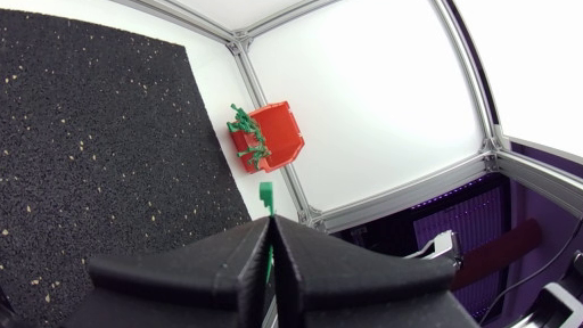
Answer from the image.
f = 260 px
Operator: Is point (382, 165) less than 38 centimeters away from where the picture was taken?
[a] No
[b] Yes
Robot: a
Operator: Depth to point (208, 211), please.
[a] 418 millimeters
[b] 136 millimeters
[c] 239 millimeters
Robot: a
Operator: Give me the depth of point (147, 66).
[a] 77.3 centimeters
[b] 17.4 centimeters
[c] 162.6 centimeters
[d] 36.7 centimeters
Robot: d
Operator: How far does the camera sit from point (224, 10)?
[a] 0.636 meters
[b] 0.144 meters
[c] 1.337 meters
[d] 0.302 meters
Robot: a
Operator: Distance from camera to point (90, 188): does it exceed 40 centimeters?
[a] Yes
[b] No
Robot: b
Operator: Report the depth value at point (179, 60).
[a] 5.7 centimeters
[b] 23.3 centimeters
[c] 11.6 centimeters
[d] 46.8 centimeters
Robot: d
